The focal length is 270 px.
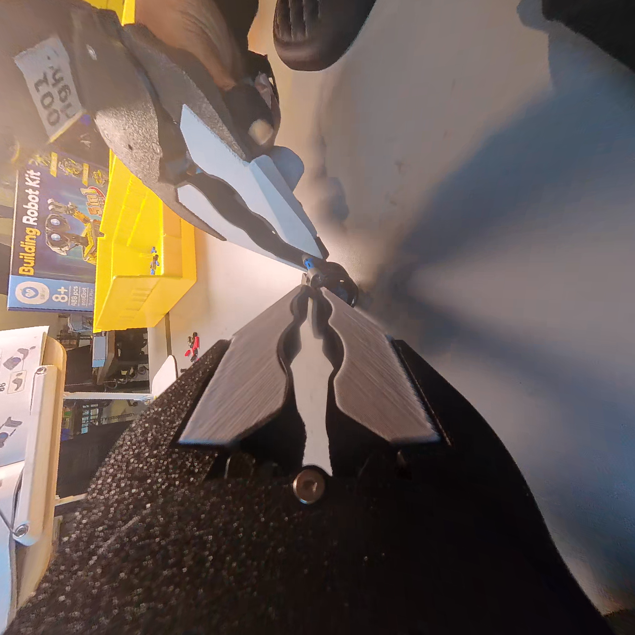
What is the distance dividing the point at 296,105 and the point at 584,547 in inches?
13.22

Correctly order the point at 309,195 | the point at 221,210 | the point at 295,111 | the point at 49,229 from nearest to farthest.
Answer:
1. the point at 221,210
2. the point at 309,195
3. the point at 295,111
4. the point at 49,229

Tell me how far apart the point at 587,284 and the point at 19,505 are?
0.529 metres

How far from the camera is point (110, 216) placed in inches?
20.15

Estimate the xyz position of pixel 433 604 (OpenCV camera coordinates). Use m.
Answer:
(0.017, 0.042, 0.039)

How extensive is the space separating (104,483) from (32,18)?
0.649ft

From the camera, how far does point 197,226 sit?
7.45 inches

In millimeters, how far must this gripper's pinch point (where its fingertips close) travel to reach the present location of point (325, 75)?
193

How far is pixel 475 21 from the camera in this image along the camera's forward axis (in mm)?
135

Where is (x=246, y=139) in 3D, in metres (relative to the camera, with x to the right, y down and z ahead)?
(-0.037, -0.093, 0.138)

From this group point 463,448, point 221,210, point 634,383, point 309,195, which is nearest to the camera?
point 463,448

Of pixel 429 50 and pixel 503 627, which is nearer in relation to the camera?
pixel 503 627

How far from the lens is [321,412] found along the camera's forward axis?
20.0 centimetres

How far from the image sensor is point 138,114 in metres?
0.141

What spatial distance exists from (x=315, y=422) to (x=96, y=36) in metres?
0.246

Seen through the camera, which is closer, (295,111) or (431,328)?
(431,328)

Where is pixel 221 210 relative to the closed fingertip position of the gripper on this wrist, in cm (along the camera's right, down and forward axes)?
(-6.1, -5.3, 1.6)

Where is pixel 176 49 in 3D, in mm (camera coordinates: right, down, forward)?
(-63, -120, 120)

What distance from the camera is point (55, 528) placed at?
1539 mm

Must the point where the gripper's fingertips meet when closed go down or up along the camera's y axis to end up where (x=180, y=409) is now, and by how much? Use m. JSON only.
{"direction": "down", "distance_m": 0.039}

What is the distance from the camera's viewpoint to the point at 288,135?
0.251 meters

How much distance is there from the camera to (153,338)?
0.590 meters

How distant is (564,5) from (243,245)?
0.577 ft

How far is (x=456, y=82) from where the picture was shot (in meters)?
0.140

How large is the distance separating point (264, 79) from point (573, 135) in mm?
180

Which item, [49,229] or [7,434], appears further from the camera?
[49,229]

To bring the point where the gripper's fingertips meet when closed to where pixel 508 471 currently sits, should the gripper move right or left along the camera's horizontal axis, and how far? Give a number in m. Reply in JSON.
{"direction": "right", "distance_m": 0.042}
